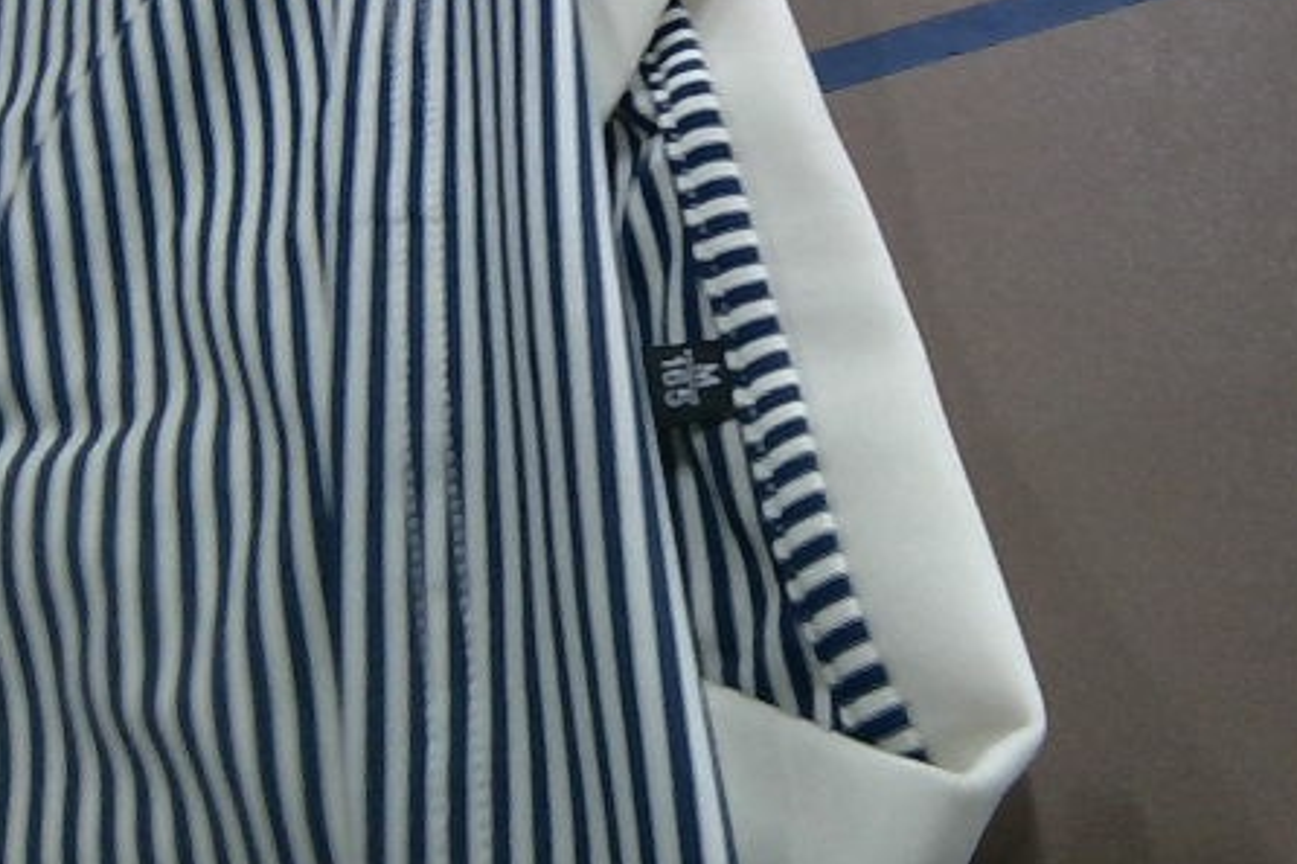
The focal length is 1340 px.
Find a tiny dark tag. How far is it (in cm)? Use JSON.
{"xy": [687, 376], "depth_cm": 21.8}
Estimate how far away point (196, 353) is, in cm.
24.2
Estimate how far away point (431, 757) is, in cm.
19.2
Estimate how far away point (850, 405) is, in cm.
20.9
